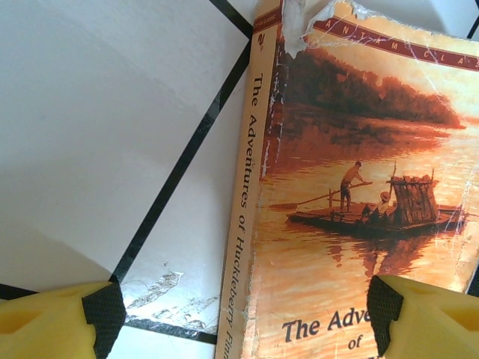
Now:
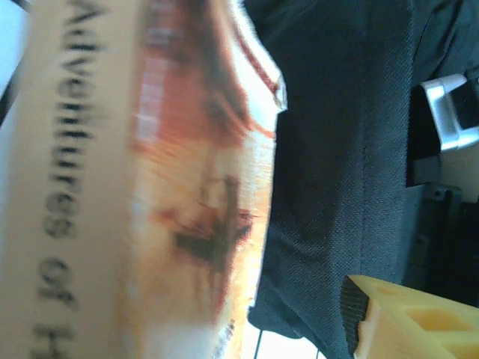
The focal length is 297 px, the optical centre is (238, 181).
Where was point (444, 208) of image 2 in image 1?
out of view
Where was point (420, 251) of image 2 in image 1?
out of view
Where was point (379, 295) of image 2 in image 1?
on the gripper
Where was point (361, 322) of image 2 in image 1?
on the gripper
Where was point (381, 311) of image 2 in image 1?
on the gripper
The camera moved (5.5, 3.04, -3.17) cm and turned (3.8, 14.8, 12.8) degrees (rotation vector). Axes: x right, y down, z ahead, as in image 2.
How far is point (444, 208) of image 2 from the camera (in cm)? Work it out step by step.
Match in image 1: out of view, so can't triangulate
Depth by eye ≈ 14.6 cm
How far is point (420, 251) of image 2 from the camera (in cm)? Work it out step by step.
Match in image 1: out of view, so can't triangulate
Depth by eye ≈ 14.8 cm
